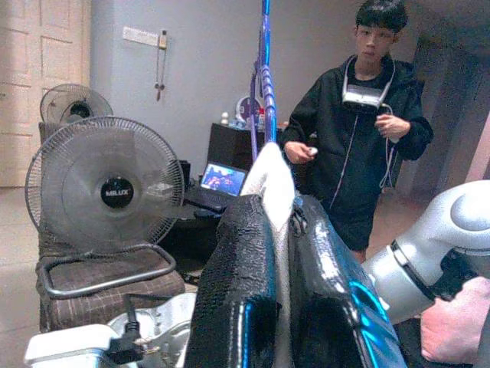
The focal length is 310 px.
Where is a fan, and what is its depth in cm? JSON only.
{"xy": [104, 179], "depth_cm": 96.6}
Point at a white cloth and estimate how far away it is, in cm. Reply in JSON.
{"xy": [269, 179], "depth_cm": 8.6}
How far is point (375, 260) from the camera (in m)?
0.298
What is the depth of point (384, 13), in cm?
101.5
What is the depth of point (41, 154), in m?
0.882
